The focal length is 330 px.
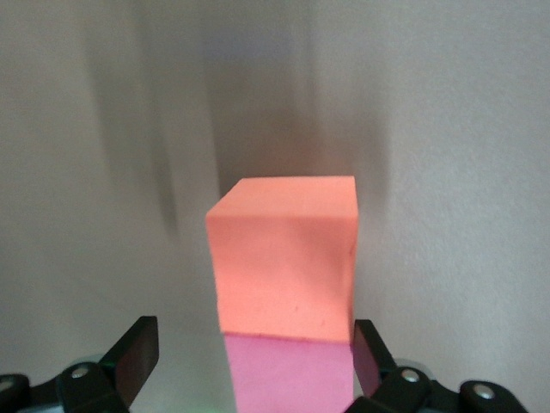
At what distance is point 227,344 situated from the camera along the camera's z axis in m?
0.152

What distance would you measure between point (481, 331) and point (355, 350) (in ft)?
0.307

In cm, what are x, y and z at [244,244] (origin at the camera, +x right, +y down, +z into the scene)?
(-1.3, 1.4, 13.1)

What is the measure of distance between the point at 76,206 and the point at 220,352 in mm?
142

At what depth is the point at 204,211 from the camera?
0.660ft

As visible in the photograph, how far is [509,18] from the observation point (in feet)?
0.448

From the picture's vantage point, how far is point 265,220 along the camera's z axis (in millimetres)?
126

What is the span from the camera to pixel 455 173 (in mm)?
162

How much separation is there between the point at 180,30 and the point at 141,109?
4.8cm

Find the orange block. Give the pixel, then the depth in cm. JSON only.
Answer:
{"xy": [284, 258], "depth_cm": 12.9}

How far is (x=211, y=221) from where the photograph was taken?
131 millimetres

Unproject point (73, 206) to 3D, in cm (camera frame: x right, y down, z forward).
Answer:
(-13.8, -0.2, 22.3)

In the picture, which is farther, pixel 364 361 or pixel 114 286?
pixel 114 286

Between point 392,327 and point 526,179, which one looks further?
point 392,327

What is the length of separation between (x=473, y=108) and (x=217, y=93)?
12.4cm

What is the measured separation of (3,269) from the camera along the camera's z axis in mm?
260

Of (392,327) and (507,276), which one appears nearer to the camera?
(507,276)

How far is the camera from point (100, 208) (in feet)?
0.717

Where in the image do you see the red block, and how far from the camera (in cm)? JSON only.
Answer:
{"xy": [287, 379], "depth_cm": 15.1}
